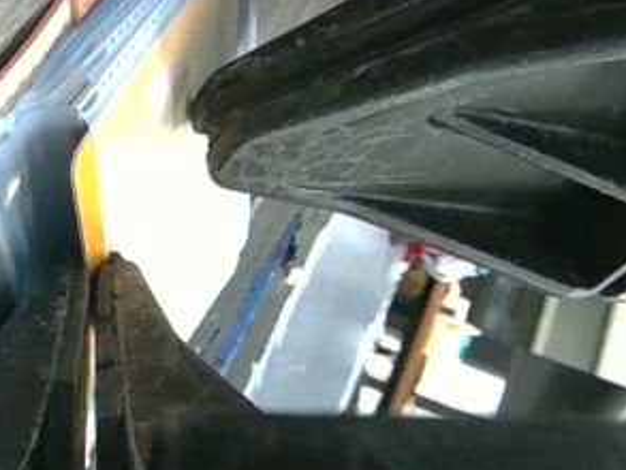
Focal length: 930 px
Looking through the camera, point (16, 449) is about 0.070 metres away.
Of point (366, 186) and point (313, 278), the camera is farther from point (313, 278).
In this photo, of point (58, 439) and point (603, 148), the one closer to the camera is point (58, 439).
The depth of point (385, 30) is 0.152 metres.
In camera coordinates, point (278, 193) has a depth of 0.155 metres.
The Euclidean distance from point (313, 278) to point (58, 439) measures 0.330 metres.
